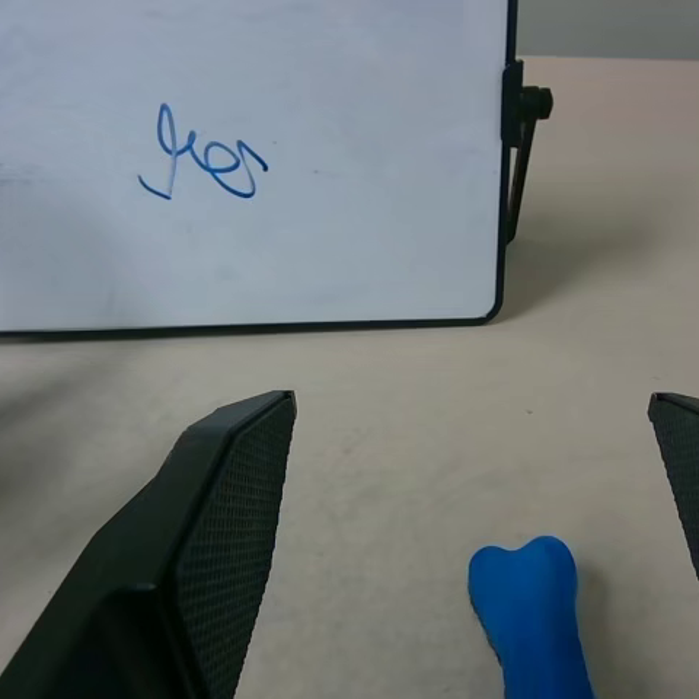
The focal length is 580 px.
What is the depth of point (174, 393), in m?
0.263
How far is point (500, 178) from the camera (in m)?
0.262
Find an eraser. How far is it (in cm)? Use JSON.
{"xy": [532, 610], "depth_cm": 16.7}
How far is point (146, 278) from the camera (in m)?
0.273
